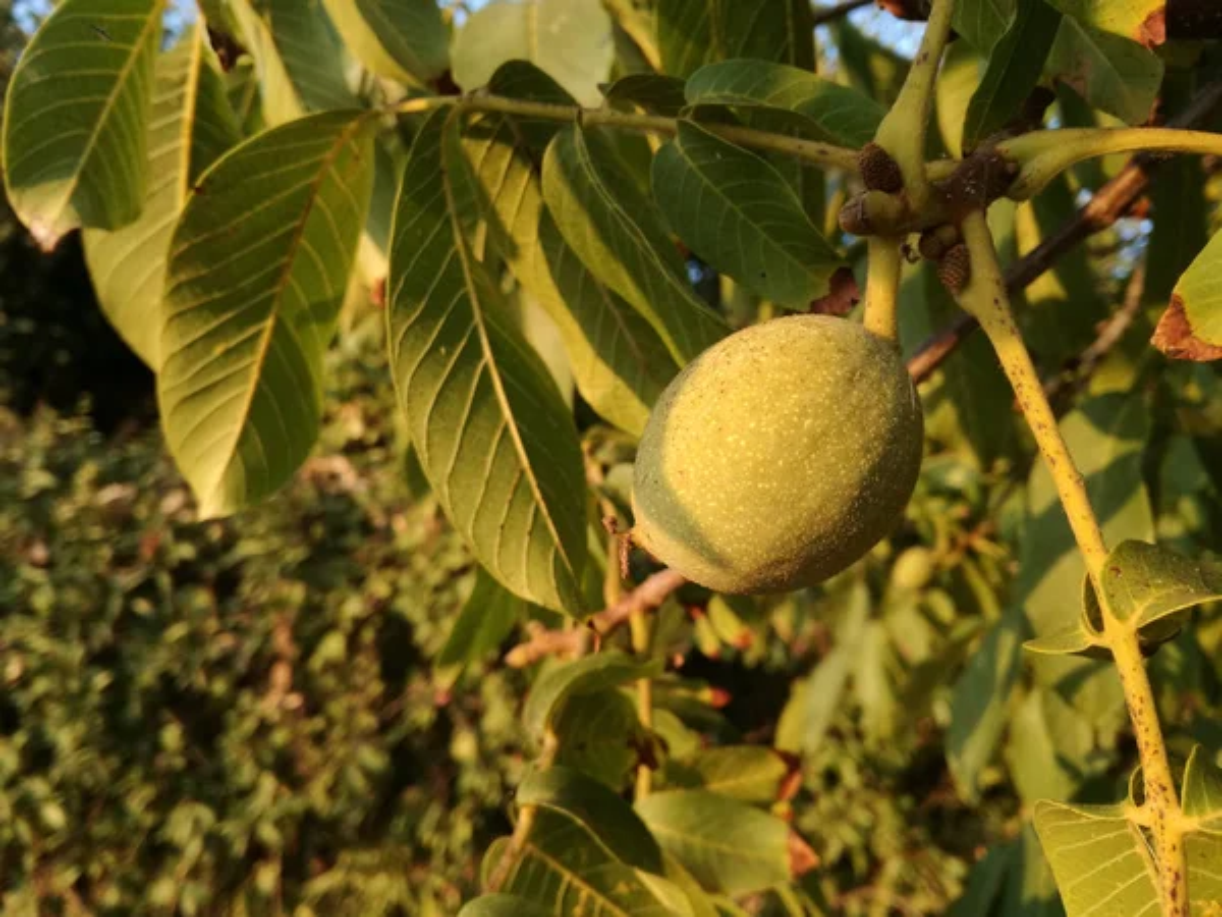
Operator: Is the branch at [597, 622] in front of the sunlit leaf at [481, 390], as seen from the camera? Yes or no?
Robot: No.
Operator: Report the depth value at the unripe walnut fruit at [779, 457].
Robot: Around 24.2 cm.
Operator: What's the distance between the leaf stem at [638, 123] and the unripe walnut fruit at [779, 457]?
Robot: Around 7.7 cm.
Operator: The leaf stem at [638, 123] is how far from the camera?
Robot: Around 28.7 cm.
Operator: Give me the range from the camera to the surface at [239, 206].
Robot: Around 29.6 cm.
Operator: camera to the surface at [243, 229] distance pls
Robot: Around 29.9 cm.
